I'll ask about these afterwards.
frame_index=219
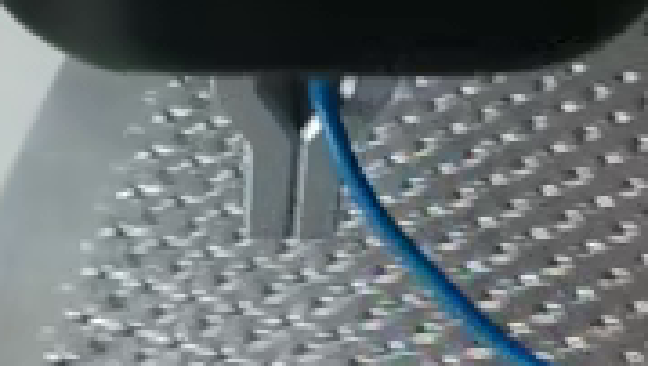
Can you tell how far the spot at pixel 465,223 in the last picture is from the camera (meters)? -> 0.438 metres
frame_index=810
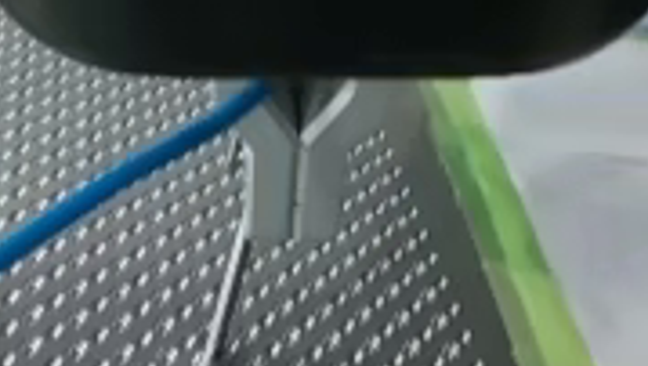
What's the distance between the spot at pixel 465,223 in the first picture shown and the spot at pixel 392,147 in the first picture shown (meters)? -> 0.045 metres
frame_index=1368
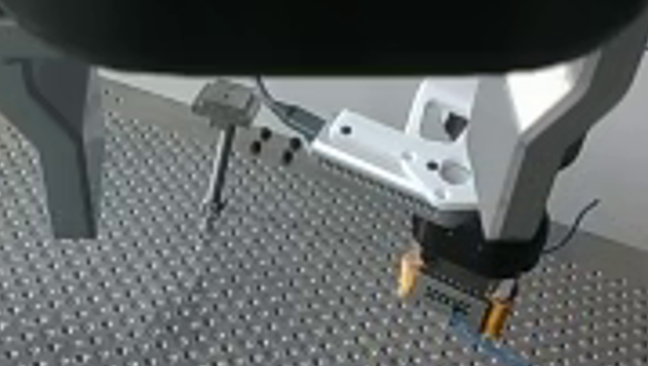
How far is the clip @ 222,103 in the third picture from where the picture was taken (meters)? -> 0.802 metres
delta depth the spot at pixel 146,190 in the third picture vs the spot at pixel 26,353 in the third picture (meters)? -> 0.202 metres
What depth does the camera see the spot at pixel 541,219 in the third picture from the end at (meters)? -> 0.436 metres
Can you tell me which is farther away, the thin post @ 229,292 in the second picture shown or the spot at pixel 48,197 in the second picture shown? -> the spot at pixel 48,197 in the second picture shown
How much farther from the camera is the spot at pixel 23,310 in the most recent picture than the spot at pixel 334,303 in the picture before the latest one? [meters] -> 0.180 metres
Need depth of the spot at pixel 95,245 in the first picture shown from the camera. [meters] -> 0.450 metres
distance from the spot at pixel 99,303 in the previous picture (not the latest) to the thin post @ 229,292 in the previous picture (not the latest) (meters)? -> 0.075 metres
